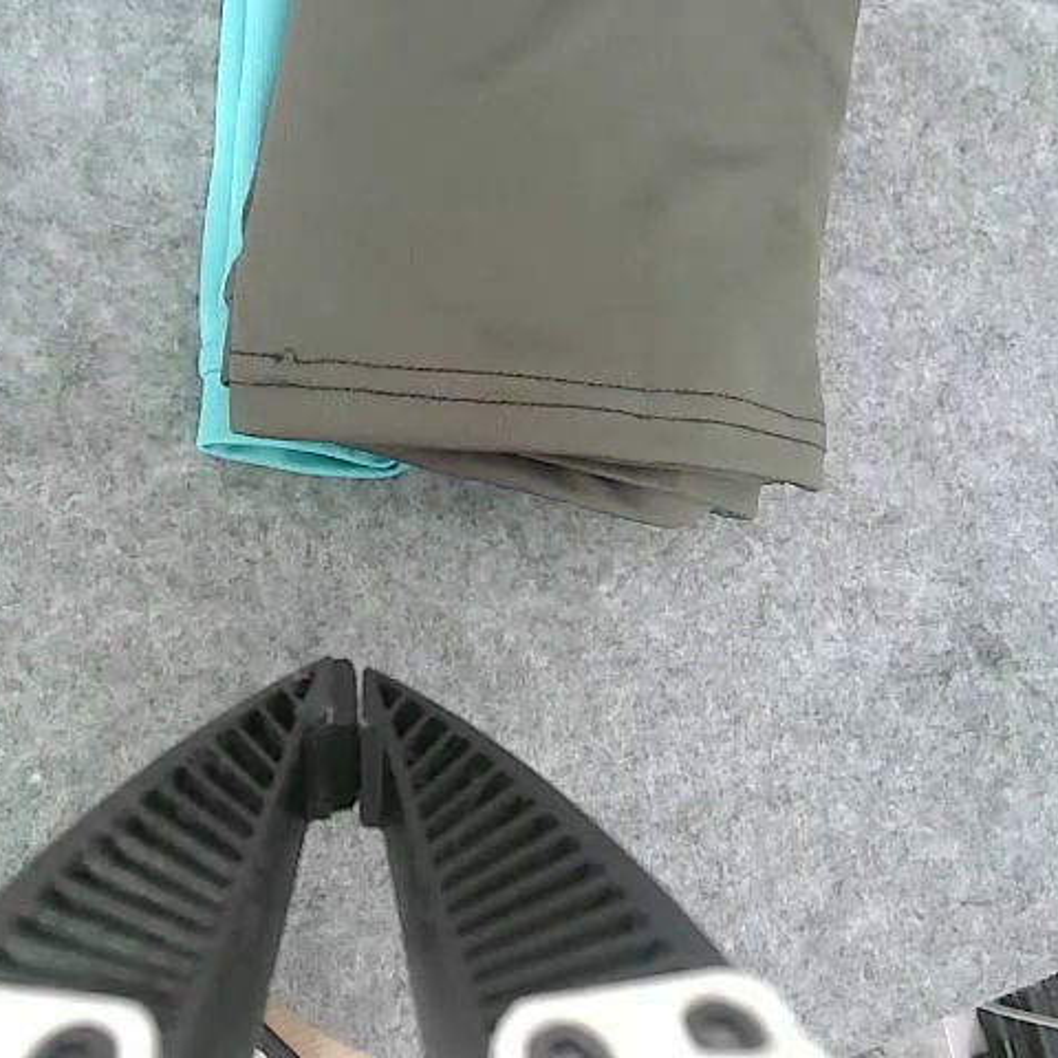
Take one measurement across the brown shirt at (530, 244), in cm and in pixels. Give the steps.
Real size ≈ 16.1 cm
Endpoints: (206, 219), (821, 268)
Size in the image = √((821 - 206)² + (268 - 219)²) = 617 px
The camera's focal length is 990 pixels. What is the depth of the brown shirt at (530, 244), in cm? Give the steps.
Depth = focal length × real size / size in the image = 990 × 16.1 / 617 = 25.8 cm
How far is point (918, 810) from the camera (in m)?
0.302
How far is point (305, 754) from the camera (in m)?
0.119
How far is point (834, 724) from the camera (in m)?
0.298
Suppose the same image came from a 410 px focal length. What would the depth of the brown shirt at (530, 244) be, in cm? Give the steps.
Depth = focal length × real size / size in the image = 410 × 16.1 / 617 = 10.7 cm
